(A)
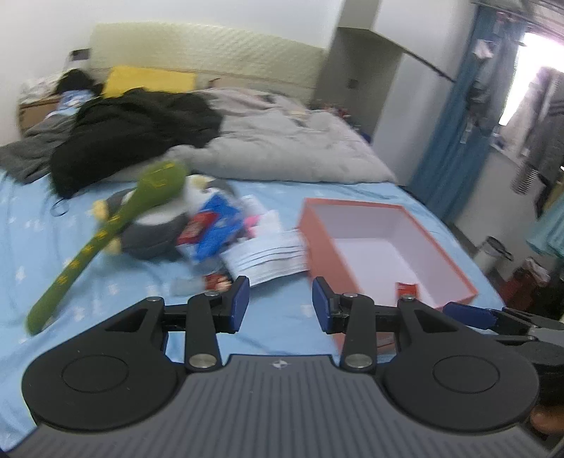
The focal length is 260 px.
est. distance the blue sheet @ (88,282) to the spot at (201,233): 25cm
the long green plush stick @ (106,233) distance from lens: 39cm
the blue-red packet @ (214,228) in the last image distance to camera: 51cm
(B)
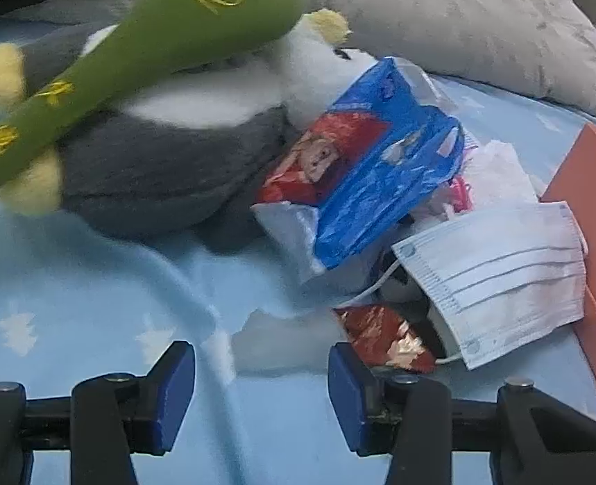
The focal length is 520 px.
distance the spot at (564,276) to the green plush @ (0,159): 37cm
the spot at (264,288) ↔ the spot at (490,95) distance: 48cm
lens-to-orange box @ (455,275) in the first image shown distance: 50cm
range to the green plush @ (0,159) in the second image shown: 22cm
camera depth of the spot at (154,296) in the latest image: 28cm
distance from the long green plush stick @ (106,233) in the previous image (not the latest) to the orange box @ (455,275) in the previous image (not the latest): 72cm
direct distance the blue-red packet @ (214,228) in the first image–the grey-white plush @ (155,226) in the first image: 12cm
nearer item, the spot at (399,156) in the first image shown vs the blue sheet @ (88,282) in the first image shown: the blue sheet @ (88,282) in the first image shown
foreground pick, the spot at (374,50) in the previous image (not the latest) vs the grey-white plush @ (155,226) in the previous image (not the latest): the grey-white plush @ (155,226) in the previous image (not the latest)
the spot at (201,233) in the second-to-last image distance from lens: 50cm
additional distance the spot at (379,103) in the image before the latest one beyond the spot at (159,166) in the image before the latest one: 140cm
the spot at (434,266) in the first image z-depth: 57cm
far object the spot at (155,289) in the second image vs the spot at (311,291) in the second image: the spot at (311,291) in the second image
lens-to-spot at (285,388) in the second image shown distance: 27cm
